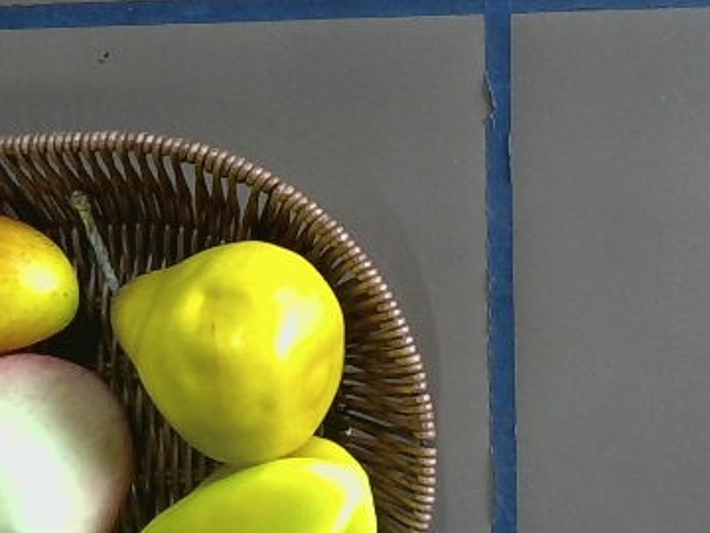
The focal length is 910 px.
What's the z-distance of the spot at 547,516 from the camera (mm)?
Roughly 367 millimetres.
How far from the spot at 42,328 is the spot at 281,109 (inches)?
Roughly 4.7 inches.
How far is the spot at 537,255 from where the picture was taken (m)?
Roughly 0.357 metres.
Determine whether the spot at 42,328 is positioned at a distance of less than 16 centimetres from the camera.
No.
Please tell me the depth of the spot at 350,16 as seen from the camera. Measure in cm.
Roughly 35.7 centimetres.
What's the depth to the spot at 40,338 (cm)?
Roughly 34.5 centimetres.
